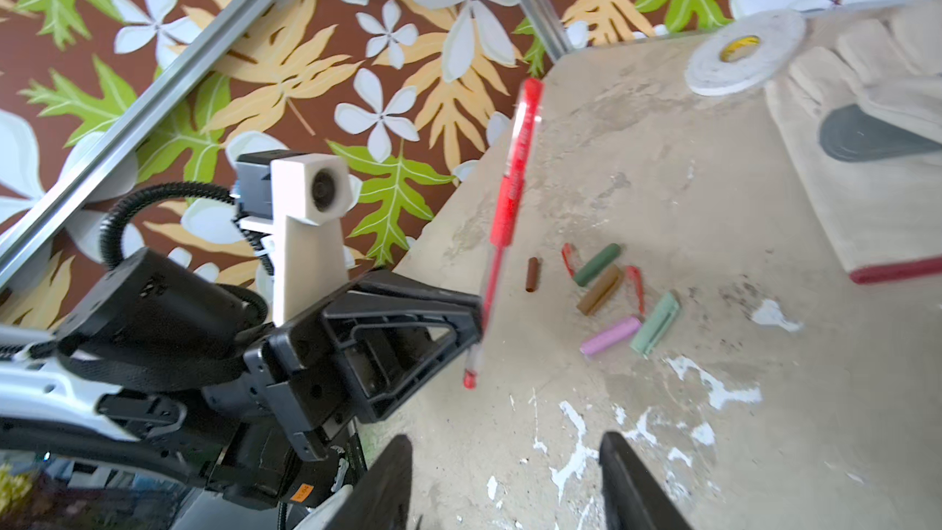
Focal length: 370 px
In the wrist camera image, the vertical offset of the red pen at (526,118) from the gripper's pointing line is 7cm up.
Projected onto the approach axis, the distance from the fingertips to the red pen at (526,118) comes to 8cm.
